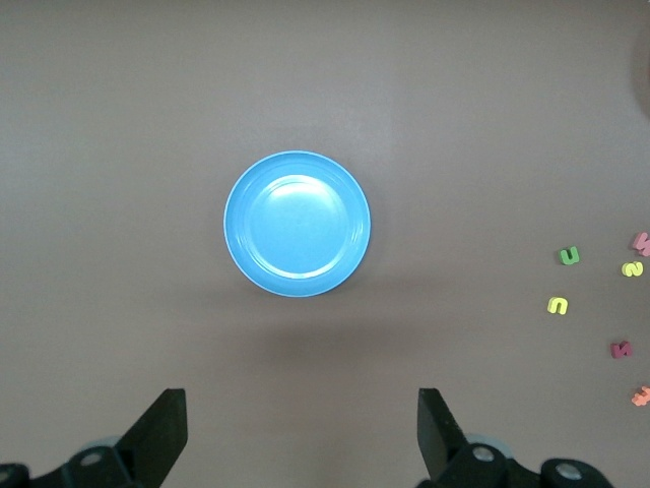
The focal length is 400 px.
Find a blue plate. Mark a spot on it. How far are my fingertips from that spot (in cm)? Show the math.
Where the fingertips would meet: at (303, 397), depth: about 16.4 cm
Blue plate: at (297, 216), depth: about 54.7 cm
Forward = object depth - fingertip depth = 54.7 - 16.4 = 38.3 cm
Right of the fingertips: about -3.3 cm
Down from the fingertips: about -10.7 cm
Total distance = sqrt(forward^2 + right^2 + down^2) = sqrt(38.3^2 + (-3.3)^2 + (-10.7)^2) = 39.9 cm
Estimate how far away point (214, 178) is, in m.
0.545
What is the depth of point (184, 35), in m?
0.521
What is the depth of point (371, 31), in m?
0.521
